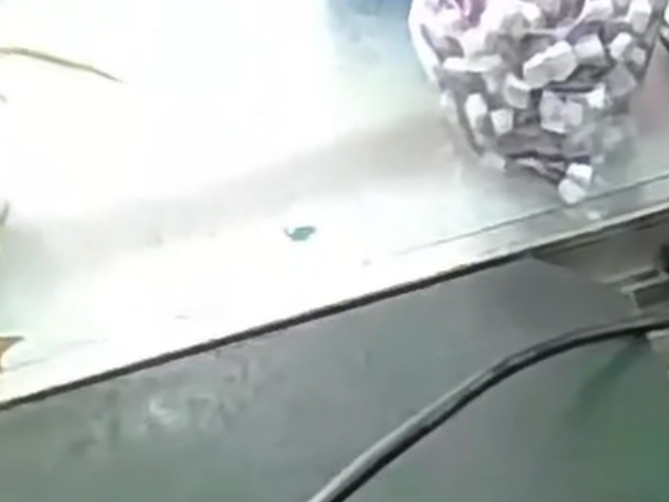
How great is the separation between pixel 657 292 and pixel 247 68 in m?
0.326

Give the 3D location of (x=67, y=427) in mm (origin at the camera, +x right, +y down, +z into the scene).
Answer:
(-136, 90, 636)

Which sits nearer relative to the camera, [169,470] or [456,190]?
[169,470]

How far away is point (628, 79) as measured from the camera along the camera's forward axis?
0.652 metres

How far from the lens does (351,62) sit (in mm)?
826

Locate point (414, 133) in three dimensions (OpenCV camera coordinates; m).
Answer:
(0.051, -0.075, 0.762)

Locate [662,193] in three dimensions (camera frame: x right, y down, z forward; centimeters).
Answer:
(19.2, -3.3, 68.8)

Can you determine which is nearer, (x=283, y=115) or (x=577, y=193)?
(x=577, y=193)

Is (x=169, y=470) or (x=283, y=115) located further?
(x=283, y=115)

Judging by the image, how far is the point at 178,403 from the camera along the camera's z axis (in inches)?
24.95

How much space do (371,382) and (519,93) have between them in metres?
0.173

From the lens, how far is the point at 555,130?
0.649 meters

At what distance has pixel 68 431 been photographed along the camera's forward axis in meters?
0.635

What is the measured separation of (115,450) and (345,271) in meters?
0.157

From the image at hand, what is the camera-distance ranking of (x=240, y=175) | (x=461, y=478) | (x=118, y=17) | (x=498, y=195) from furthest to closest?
(x=118, y=17), (x=240, y=175), (x=498, y=195), (x=461, y=478)

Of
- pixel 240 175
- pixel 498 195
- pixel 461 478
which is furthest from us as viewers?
pixel 240 175

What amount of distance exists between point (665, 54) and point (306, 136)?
0.236 m

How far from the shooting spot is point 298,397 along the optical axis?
62.8cm

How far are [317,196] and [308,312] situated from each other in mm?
97

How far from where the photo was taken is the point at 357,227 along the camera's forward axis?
703 millimetres

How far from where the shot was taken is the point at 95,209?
76.3 cm

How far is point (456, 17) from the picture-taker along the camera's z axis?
66.7 cm

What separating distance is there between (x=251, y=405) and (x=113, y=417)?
7.0cm
